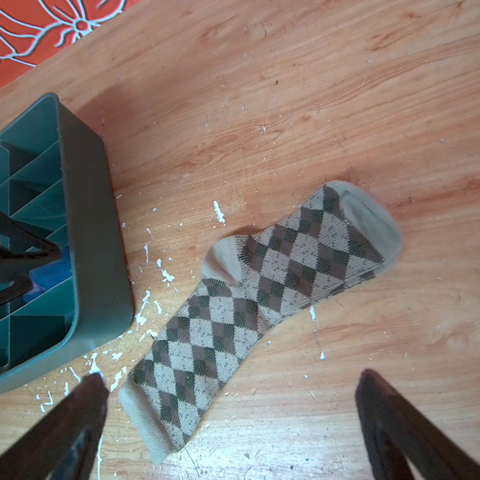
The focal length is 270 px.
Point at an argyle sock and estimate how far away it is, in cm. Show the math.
Pixel: (270, 272)
Edges: (125, 408), (369, 197)
Span in the image = sqrt((369 - 125)^2 + (408 - 197)^2) = 323 px
True span: about 28.6 cm
Depth = focal length * true span / span in the image = 270 * 28.6 / 323 = 23.9 cm
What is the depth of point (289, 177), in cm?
28.4
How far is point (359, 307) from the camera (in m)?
0.229
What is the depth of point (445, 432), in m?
0.190
